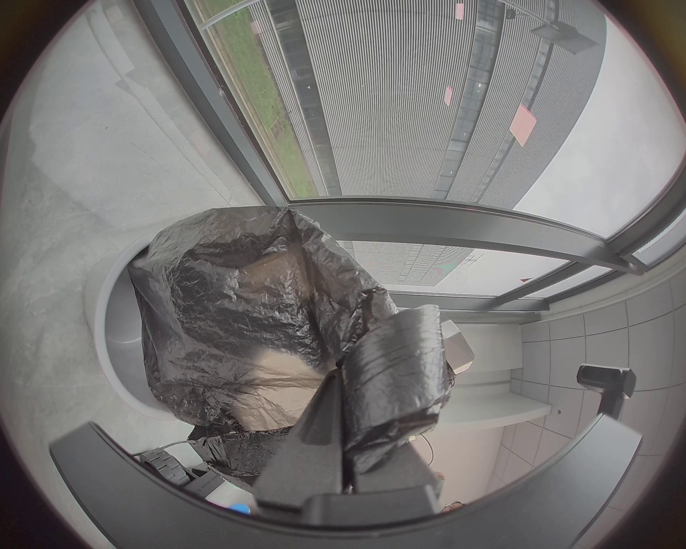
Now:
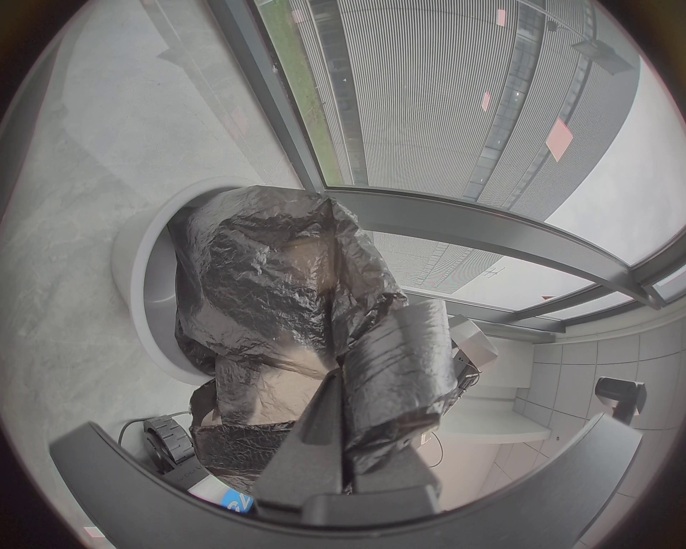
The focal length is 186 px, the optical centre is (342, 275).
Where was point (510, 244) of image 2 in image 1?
[482, 236]
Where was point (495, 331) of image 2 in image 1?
[480, 318]
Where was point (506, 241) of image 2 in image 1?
[478, 234]
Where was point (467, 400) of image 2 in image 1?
[461, 388]
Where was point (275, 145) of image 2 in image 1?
[230, 168]
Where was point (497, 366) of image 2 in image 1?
[487, 352]
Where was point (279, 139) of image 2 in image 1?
[234, 161]
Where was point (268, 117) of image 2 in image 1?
[220, 141]
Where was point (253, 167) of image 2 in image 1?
[209, 193]
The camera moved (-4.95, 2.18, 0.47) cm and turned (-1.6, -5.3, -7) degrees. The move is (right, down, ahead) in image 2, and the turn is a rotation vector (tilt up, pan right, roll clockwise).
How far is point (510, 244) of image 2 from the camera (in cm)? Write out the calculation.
Same point in image 1: (482, 236)
Lens distortion: too large to triangulate
Depth ≈ 56.3 cm
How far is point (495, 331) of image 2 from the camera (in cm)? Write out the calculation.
Same point in image 1: (480, 318)
Lens distortion: too large to triangulate
Depth ≈ 195.0 cm
